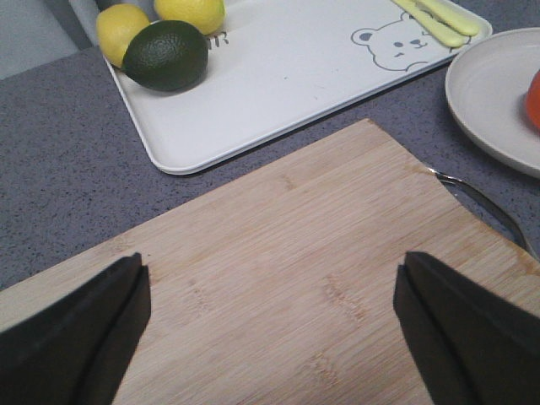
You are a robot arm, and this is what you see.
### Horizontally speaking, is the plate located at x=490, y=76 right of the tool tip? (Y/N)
Y.

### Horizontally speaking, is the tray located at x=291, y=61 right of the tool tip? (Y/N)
Y.

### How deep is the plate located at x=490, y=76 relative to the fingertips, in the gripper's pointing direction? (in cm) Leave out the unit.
30.7

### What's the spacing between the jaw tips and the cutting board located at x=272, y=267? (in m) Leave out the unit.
0.162

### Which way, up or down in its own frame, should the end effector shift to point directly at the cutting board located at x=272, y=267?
down

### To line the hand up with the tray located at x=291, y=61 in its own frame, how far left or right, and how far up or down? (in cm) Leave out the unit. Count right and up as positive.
(2.8, 4.0)

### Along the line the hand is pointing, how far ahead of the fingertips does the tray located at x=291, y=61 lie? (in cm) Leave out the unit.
37.1

